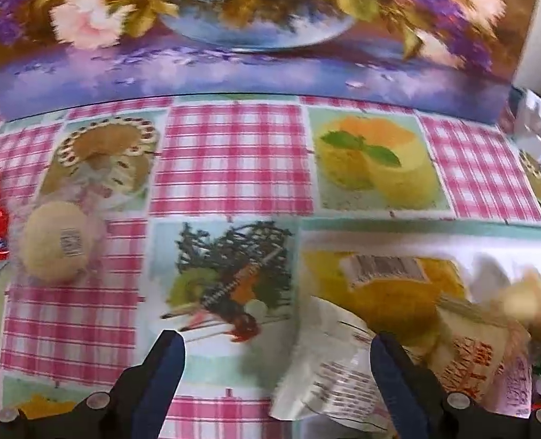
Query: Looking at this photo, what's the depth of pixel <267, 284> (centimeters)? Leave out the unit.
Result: 22
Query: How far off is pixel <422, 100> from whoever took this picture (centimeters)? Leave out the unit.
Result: 30
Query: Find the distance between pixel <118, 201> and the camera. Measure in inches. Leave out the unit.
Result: 10
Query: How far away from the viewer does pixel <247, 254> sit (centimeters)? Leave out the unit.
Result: 23
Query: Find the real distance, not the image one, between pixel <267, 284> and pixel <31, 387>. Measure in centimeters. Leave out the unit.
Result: 19
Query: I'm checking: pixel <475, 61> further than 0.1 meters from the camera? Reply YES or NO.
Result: YES.
